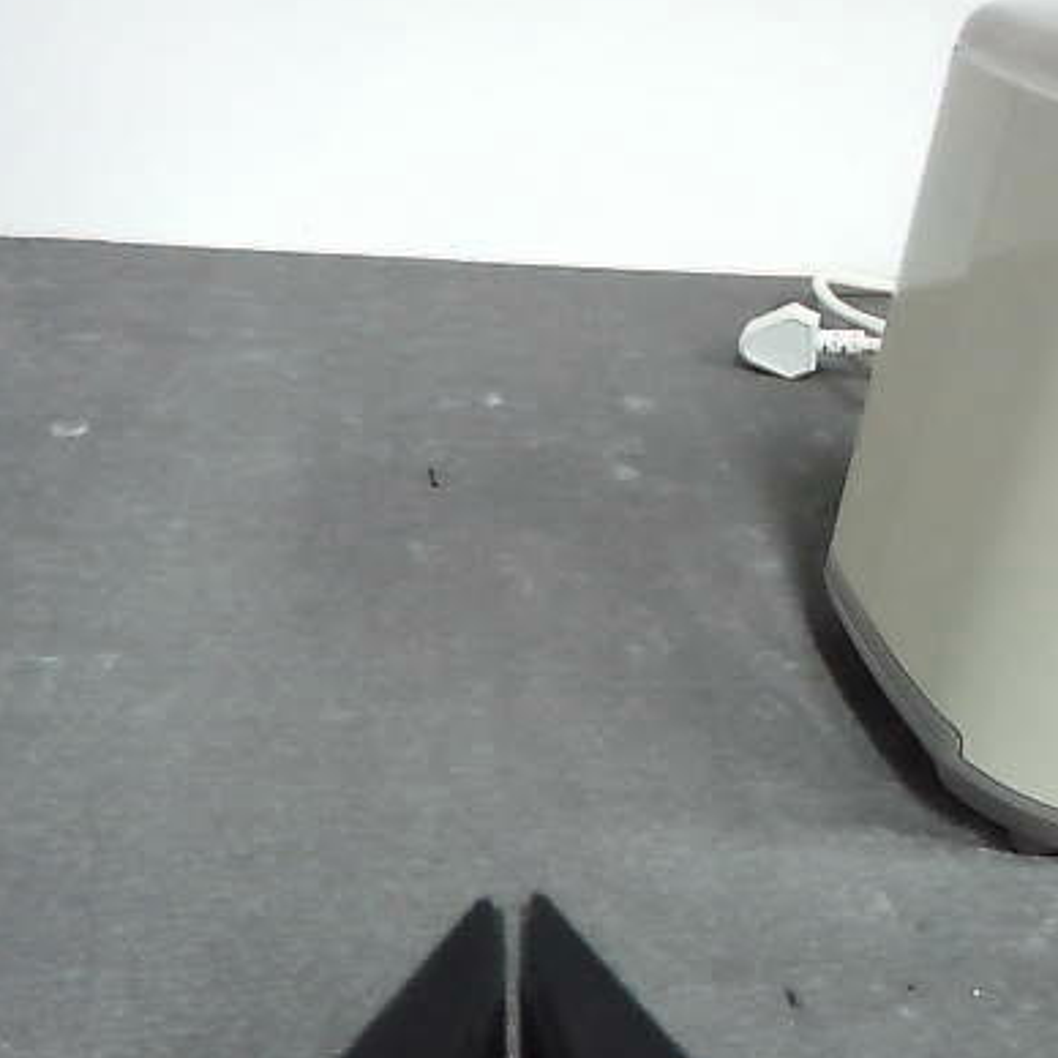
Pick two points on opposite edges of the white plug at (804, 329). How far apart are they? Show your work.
Physical span ≈ 3.2 cm
Edge pixels: (795, 302), (817, 367)
Span in pixels = √((817 − 795)² + (367 − 302)²) = 69 px
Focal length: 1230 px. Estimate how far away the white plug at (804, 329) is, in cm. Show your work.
Distance = focal length × physical span / span in pixels = 1230 × 3.2 / 69 = 57.0 cm
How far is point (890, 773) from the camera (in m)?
0.344
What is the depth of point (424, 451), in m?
0.497
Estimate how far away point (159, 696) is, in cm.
34.9
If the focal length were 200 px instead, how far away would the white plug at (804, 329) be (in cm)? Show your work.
Distance = focal length × physical span / span in pixels = 200 × 3.2 / 69 = 9.3 cm
